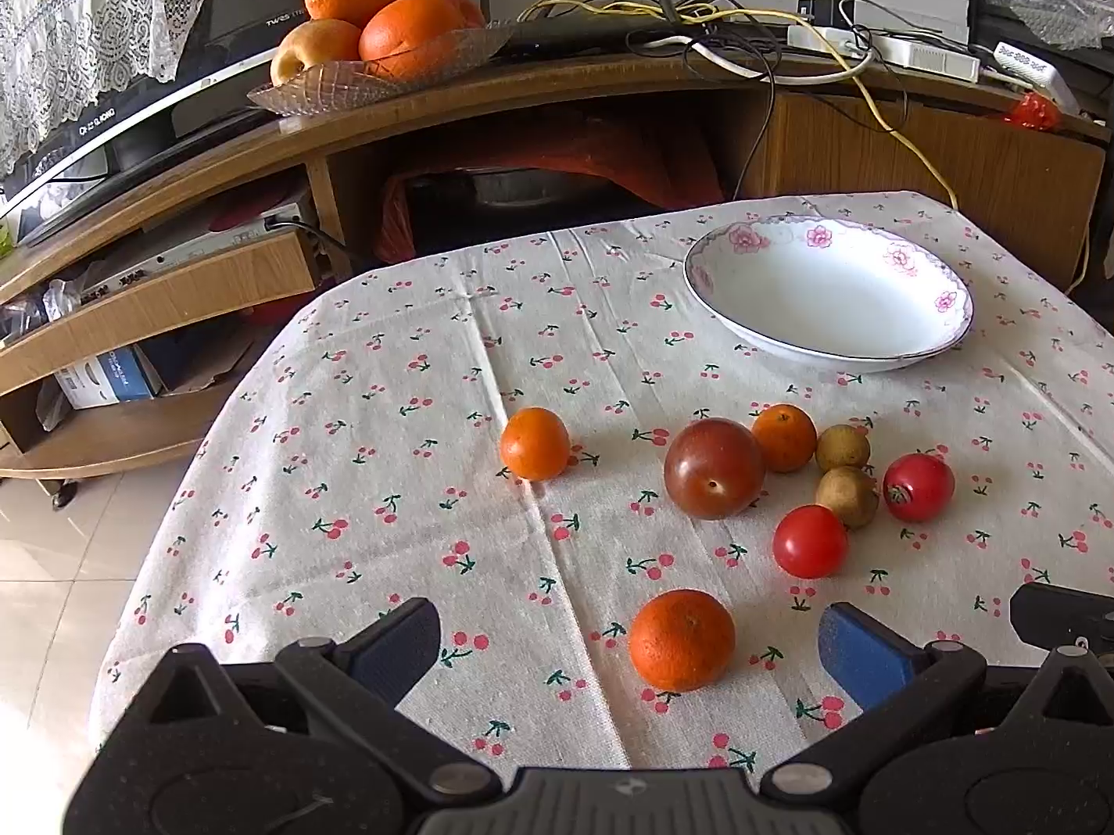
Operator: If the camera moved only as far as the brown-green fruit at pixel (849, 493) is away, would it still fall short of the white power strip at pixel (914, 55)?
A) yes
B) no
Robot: A
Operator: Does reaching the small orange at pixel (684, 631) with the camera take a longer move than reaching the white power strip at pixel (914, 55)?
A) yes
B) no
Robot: B
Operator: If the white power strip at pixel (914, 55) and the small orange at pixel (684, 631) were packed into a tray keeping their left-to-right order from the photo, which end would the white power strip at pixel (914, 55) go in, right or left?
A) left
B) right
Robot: B
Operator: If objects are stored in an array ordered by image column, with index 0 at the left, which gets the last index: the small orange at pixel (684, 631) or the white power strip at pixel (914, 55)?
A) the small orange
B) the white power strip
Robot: B
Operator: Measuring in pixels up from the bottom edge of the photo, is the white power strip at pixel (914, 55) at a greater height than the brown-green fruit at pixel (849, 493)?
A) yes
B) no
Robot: A
